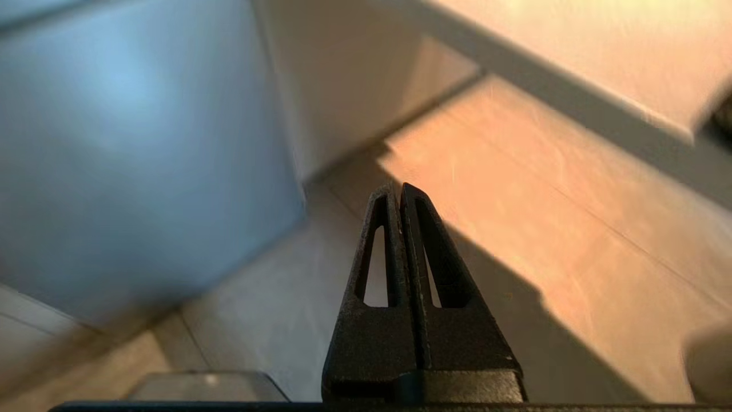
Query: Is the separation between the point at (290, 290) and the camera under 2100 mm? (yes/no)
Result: yes
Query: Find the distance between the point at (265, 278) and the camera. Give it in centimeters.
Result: about 115.5 cm
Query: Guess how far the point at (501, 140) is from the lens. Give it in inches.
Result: about 58.7 in
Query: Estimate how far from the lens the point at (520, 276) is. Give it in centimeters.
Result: about 114.1 cm
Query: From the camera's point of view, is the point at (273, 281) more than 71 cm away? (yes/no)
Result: yes
